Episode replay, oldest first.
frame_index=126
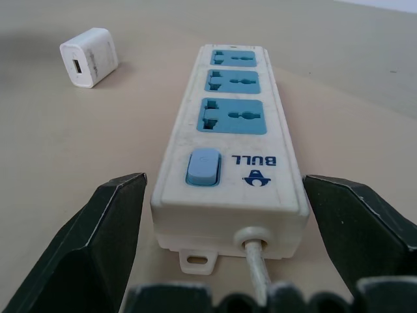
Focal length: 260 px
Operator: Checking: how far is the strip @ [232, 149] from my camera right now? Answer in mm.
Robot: 107
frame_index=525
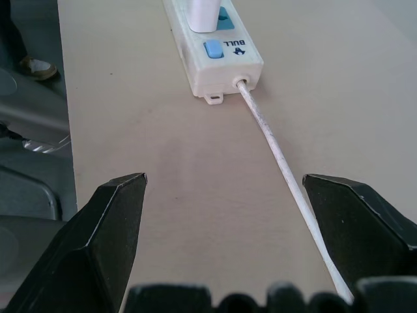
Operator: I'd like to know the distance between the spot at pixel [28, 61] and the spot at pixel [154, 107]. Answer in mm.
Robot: 1051
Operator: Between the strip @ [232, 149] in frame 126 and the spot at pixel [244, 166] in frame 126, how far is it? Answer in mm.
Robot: 11
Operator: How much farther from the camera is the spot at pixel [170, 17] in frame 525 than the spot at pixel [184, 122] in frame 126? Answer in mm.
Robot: 137
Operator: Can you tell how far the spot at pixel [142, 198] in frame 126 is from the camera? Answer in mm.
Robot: 96
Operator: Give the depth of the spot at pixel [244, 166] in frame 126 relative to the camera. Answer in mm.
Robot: 99
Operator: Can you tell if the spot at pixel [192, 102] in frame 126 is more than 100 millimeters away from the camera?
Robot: yes
